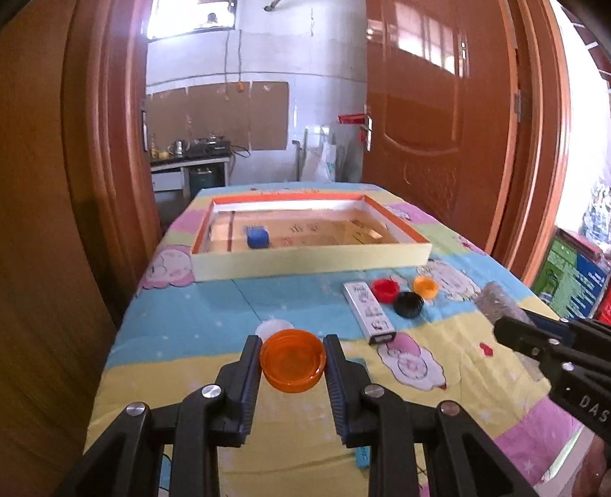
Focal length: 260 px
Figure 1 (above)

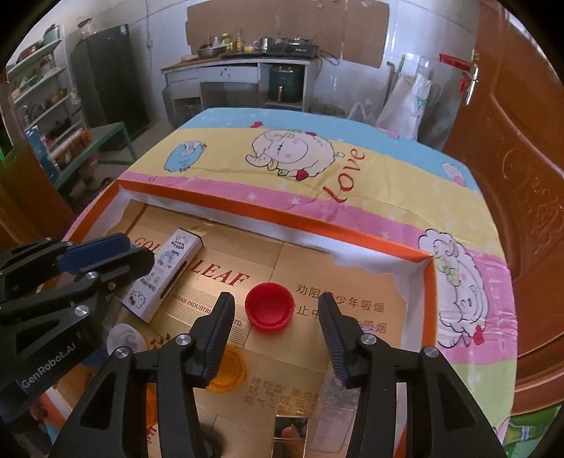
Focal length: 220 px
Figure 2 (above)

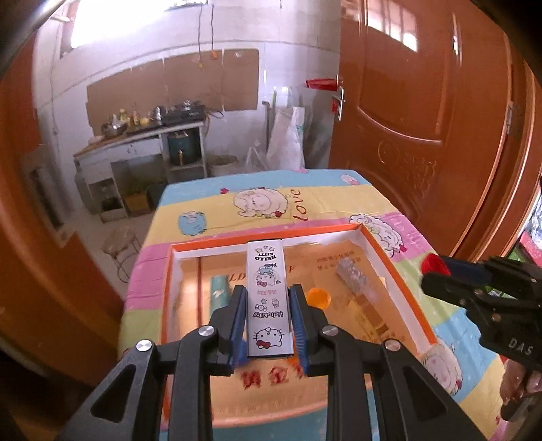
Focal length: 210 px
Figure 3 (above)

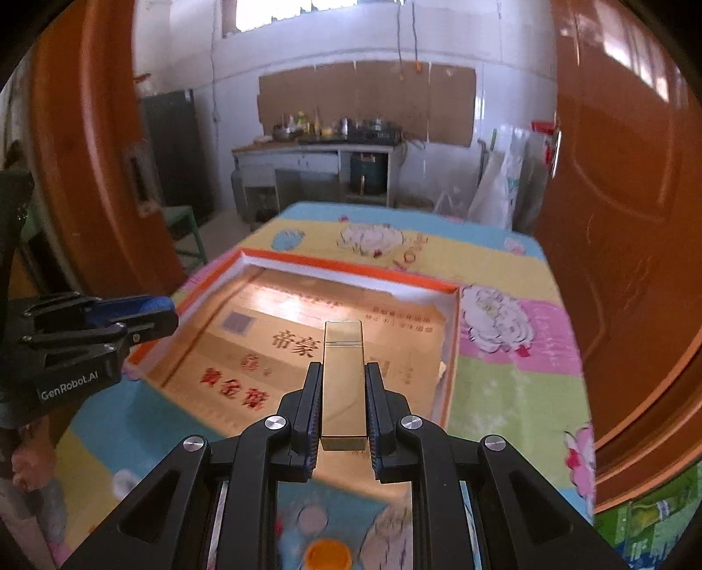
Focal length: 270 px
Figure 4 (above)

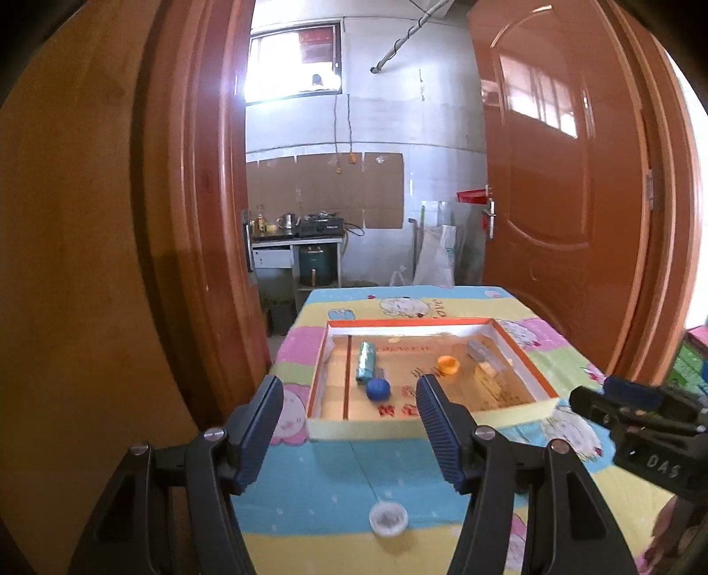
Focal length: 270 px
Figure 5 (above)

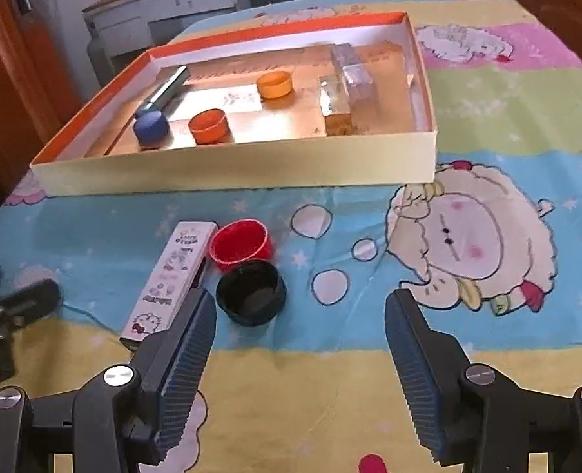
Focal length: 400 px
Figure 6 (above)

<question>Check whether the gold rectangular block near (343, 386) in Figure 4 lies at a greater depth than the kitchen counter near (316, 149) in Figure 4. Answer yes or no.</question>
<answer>no</answer>
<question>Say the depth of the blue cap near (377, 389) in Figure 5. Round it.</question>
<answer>roughly 12 in</answer>
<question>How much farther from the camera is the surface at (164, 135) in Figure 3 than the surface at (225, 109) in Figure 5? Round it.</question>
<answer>43 in</answer>
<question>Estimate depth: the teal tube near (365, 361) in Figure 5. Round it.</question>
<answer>roughly 15 in</answer>
